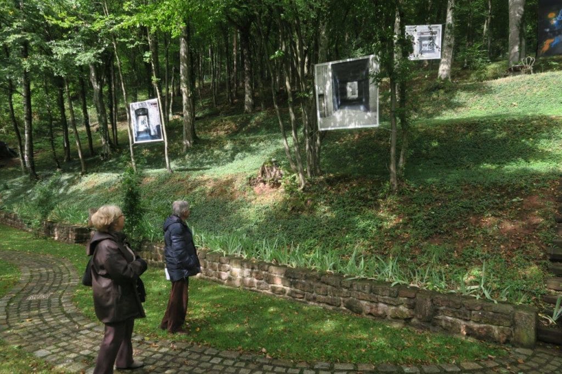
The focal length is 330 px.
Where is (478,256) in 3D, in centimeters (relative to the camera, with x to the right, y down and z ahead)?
(326, 114, 545)

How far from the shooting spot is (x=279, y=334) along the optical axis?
4.24 metres

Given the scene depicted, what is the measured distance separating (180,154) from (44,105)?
1040 cm

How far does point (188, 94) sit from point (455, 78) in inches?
558

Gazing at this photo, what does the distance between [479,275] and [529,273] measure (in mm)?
660

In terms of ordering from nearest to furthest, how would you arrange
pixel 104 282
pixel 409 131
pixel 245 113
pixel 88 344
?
1. pixel 104 282
2. pixel 88 344
3. pixel 409 131
4. pixel 245 113

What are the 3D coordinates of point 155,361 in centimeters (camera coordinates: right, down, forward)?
(-140, 195, 369)

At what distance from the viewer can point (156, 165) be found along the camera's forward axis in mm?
17016

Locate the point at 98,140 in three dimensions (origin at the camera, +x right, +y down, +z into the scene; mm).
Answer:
(-15381, -3909, 27844)

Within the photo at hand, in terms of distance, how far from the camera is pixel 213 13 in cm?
1050

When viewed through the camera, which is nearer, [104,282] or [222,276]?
[104,282]

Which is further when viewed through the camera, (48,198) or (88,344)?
(48,198)

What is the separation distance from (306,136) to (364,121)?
160 centimetres

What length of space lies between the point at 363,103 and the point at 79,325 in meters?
6.96

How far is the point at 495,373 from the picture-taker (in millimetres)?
3449

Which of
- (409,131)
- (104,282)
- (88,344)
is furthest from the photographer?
(409,131)

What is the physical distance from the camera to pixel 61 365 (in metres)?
3.54

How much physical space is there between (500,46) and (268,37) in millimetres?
23369

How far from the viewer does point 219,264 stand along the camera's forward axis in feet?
20.4

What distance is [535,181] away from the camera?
670 centimetres

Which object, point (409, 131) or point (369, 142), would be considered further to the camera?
point (369, 142)

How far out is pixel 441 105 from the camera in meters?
13.6

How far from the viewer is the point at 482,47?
80.4 feet
